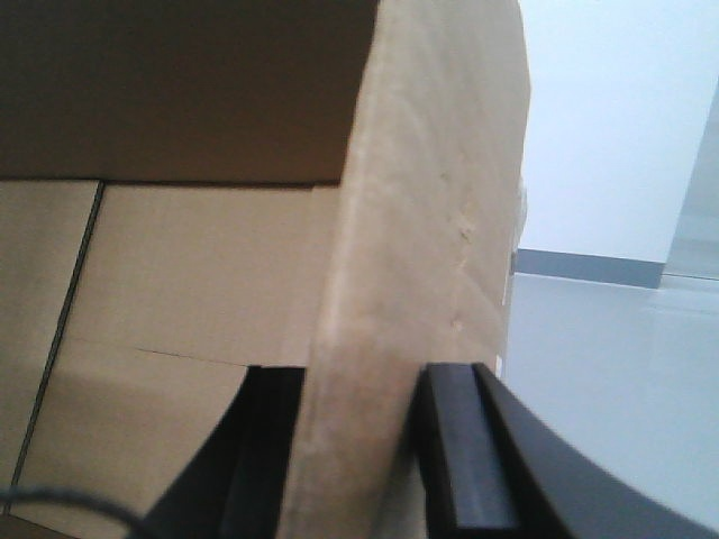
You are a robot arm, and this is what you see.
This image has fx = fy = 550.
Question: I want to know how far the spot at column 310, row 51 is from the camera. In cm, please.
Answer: The depth is 25.1 centimeters.

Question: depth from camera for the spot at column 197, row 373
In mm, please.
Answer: I'd estimate 367 millimeters.

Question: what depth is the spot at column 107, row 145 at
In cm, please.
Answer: 37.7 centimeters or so.

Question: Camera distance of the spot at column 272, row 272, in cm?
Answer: I'd estimate 37.5 centimeters.

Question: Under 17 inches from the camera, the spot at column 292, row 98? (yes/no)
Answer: Yes

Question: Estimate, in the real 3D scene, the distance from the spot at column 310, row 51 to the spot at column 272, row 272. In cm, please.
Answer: Looks like 16.6 centimeters.

